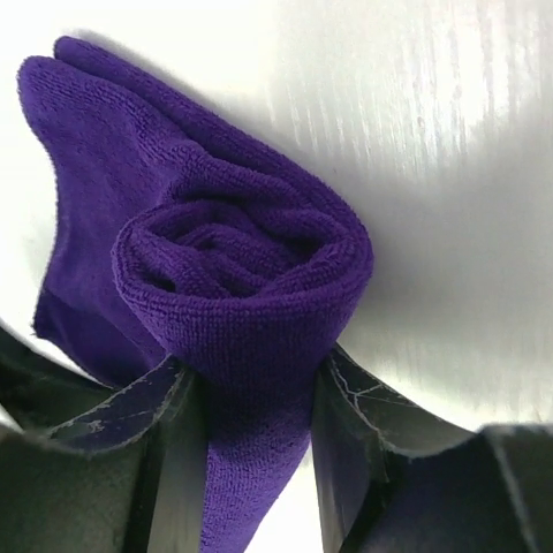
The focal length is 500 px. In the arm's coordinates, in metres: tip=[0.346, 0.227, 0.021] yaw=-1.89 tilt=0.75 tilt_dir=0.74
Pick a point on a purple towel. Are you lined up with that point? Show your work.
Purple towel: at (222, 265)
Where the gripper would land, going straight down: (290, 311)
Error right in the image ≈ -0.001 m
Error up in the image ≈ 0.029 m
Image right, in the arm's axes = (cos(yaw), sin(yaw)) = (cos(-1.89), sin(-1.89)) = (-0.314, -0.949)
Image up, in the arm's axes = (-sin(yaw), cos(yaw)) = (0.949, -0.314)
Move = error right × image right + error up × image up = -0.001 × (-0.314, -0.949) + 0.029 × (0.949, -0.314) = (0.028, -0.008) m
Target = tip + move = (0.346, 0.227) + (0.028, -0.008) = (0.374, 0.219) m
Distance to move = √(0.028² + (-0.008)²) = 0.029 m
Lined up (within 0.02 m)? 0.029 ≥ 0.02, so no
